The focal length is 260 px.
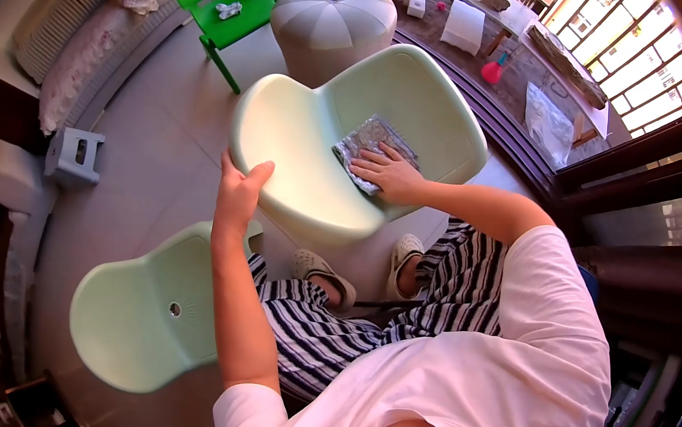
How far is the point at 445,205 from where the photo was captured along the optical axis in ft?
1.280

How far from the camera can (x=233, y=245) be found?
288 millimetres

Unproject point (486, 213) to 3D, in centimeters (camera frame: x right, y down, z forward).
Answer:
(20.4, -0.3, 32.9)

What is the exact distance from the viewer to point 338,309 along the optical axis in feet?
2.192

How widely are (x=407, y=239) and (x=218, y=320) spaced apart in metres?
0.625

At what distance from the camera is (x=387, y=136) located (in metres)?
0.511

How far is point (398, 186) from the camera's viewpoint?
0.442 m

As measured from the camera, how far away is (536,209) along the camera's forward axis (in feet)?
0.921

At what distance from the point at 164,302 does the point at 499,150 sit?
1246 mm

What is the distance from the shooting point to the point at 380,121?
19.76 inches

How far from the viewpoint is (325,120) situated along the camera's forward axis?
0.516 m

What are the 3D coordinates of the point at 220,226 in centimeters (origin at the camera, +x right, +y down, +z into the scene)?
(-14.2, 1.4, 28.6)

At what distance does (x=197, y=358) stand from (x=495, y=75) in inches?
58.61

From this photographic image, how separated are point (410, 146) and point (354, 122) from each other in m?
0.129

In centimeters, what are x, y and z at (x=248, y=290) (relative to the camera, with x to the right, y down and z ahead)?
(-11.2, 9.4, 29.7)

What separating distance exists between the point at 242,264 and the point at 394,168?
0.322m

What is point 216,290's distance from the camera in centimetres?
28.5
